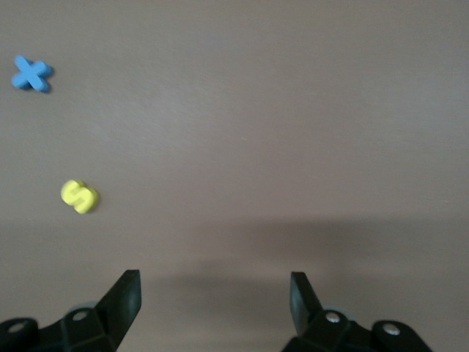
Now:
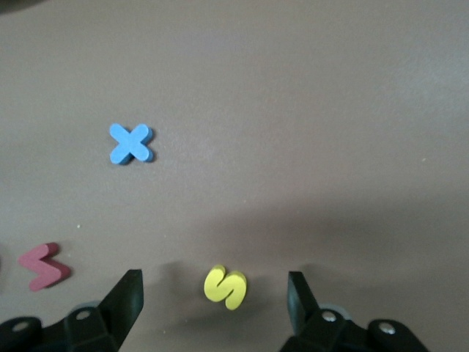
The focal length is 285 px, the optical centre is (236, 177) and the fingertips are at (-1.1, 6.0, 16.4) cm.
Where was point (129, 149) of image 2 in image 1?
[28, 79]
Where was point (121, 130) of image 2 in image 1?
[24, 62]
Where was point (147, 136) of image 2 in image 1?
[45, 72]
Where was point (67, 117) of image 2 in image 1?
out of view
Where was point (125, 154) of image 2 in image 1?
[24, 82]
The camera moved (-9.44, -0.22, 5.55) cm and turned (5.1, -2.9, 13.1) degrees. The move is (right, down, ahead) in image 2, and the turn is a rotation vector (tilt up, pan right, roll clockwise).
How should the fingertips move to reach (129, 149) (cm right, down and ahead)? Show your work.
Same point in image 1: (28, 79)
Lens distortion: small
Without the rotation = (28, 79) rotated by (-5.1, 2.9, -13.1) degrees = (40, 154)
Shift in x = 40 - 129 = -89 px
Pixels from centre = 40 - 236 = -196 px
Depth = (focal length · move right - pixels from centre · move ahead) / shift = (285 · (-9.44) - (-196) · 5.55) / (-89) = (-2690.4 - (-1087.8)) / (-89) = -1602.6 / (-89) = 18.0 cm
Right of the camera = (x - centre x) · depth / focal length = (129 - 236) · 18.0 / 285 = -6.8 cm
Down from the camera = (y - centre y) · depth / focal length = (149 - 177) · 18.0 / 285 = -1.8 cm
Offset = (right, down, depth) - fingertips = (-6.8, -1.8, 18.0) - (-1.1, 6.0, 16.4) = (-5.7, -7.8, 1.6) cm
Would closing now pinch that exact spot? no
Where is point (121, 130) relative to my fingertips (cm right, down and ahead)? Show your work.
Same point in image 1: (24, 62)
Lens distortion: small
Without the rotation = (24, 62) rotated by (-5.1, 2.9, -13.1) degrees = (34, 140)
Shift in x = 34 - 121 = -87 px
Pixels from centre = 34 - 236 = -202 px
Depth = (focal length · move right - pixels from centre · move ahead) / shift = (285 · (-9.44) - (-202) · 5.55) / (-87) = (-2690.4 - (-1121.1)) / (-87) = -1569.3 / (-87) = 18.0 cm
Right of the camera = (x - centre x) · depth / focal length = (121 - 236) · 18.0 / 285 = -7.3 cm
Down from the camera = (y - centre y) · depth / focal length = (130 - 177) · 18.0 / 285 = -3.0 cm
Offset = (right, down, depth) - fingertips = (-7.3, -3.0, 18.0) - (-1.1, 6.0, 16.4) = (-6.2, -9.0, 1.6) cm
Would closing now pinch that exact spot? no
